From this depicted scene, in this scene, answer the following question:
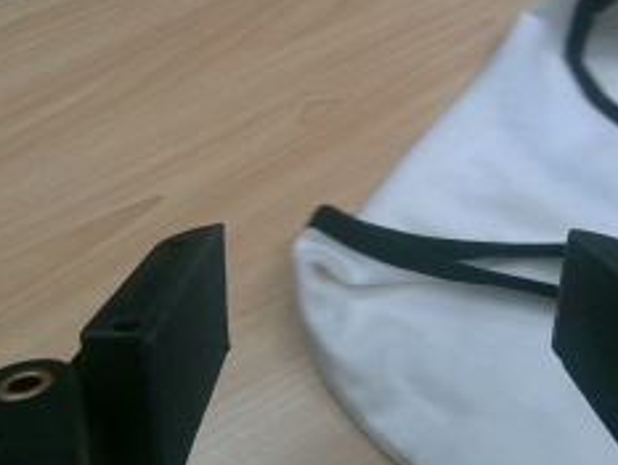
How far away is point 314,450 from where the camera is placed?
0.157 m

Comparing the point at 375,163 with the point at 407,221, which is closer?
the point at 407,221

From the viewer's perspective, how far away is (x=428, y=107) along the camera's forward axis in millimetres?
236

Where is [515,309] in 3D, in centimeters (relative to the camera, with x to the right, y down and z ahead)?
(6.4, 2.3, 17.4)

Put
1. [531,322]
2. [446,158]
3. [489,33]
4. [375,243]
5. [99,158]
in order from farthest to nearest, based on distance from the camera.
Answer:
[489,33] > [99,158] > [446,158] > [375,243] > [531,322]

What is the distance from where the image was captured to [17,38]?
0.295m

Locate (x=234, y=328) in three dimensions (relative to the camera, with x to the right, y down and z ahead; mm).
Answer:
(-23, 30, 182)

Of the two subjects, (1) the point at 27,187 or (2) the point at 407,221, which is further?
(1) the point at 27,187

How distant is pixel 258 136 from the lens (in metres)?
0.234

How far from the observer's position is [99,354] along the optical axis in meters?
0.070

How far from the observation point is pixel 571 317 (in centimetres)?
9.6

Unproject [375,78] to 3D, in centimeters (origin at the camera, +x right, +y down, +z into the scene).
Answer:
(2.9, -6.7, 25.0)

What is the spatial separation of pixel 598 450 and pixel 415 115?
0.140 m

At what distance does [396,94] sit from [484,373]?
0.419ft

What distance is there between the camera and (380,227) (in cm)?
19.4

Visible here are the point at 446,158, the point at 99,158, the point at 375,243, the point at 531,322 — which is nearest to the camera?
the point at 531,322

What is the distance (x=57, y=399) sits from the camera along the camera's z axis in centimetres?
6.5

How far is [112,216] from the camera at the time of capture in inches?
8.49

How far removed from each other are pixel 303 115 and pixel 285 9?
8.2 cm

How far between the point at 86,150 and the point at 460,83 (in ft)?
0.521

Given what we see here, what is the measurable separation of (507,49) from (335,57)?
7.7 centimetres

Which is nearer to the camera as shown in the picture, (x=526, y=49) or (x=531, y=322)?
(x=531, y=322)

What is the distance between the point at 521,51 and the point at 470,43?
0.024m
